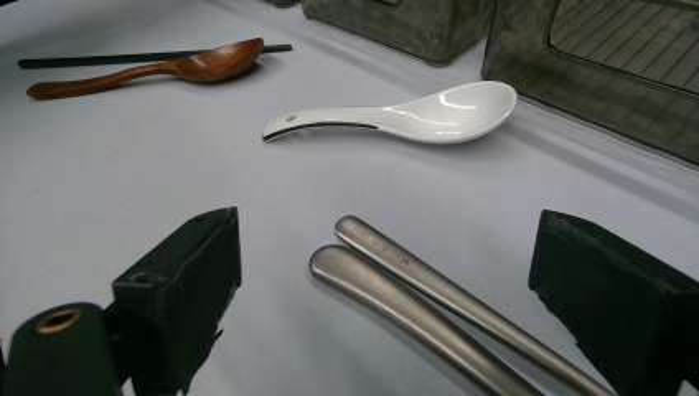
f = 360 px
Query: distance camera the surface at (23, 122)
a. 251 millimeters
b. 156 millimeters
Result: a.
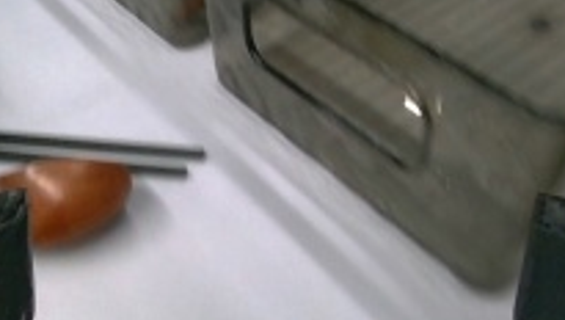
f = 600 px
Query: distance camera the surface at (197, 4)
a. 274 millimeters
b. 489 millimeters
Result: a.
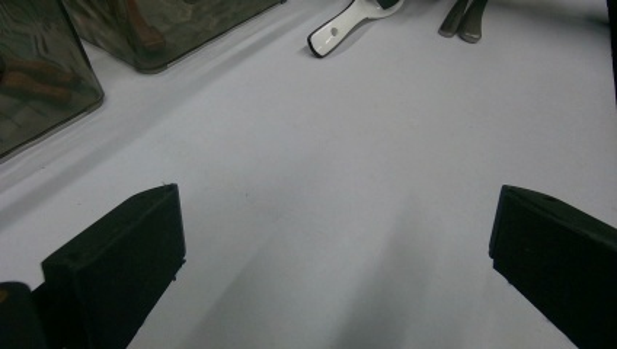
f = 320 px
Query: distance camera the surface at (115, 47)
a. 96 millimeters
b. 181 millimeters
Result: b.
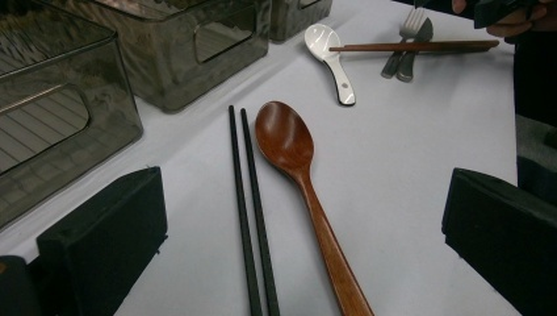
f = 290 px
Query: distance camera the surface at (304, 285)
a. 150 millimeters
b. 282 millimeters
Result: a.
